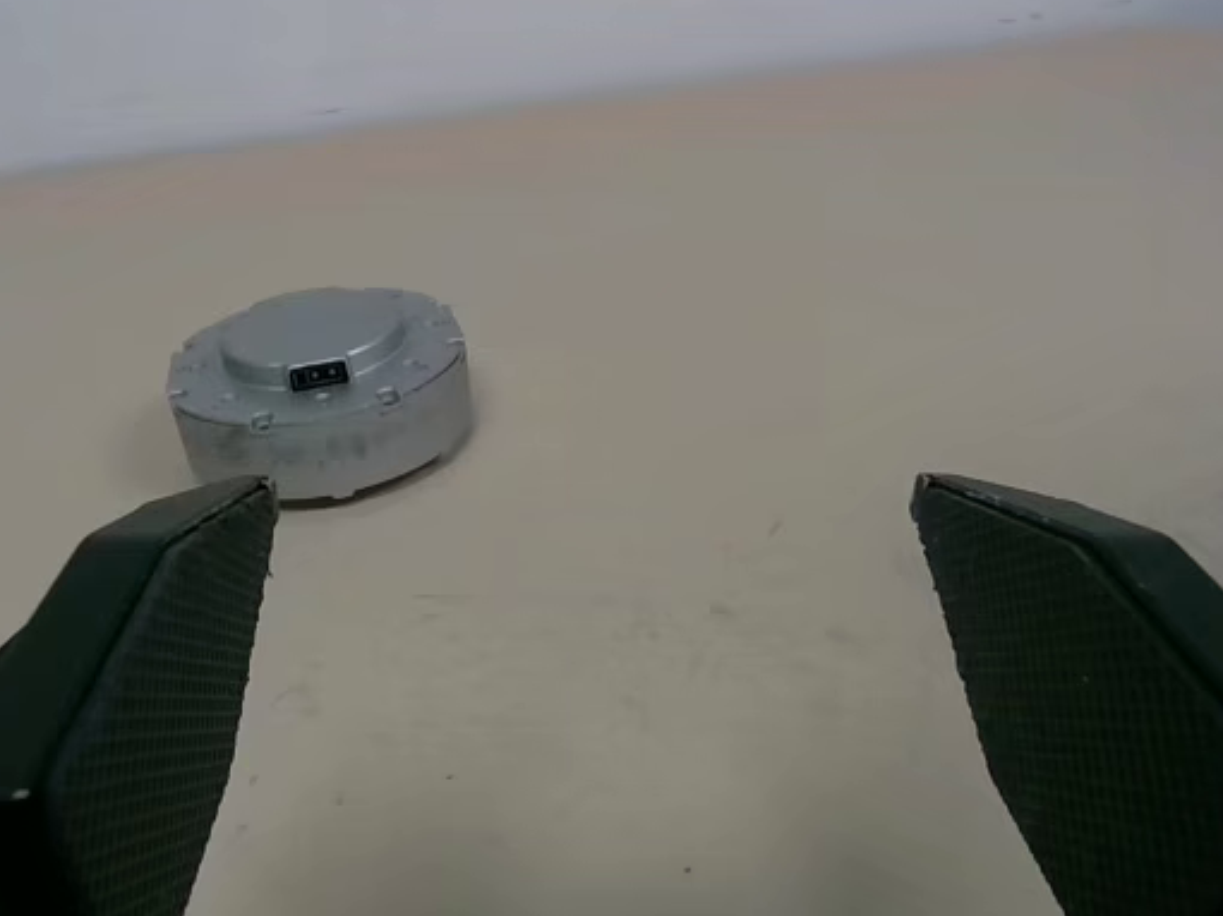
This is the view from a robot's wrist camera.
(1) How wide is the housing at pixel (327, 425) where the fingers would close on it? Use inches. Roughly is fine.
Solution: Roughly 3in
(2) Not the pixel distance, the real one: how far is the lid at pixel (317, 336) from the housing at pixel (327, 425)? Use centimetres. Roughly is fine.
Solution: Roughly 3cm
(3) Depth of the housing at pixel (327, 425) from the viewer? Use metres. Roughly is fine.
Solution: Roughly 0.24m
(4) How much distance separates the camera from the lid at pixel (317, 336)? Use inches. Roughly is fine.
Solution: Roughly 10in
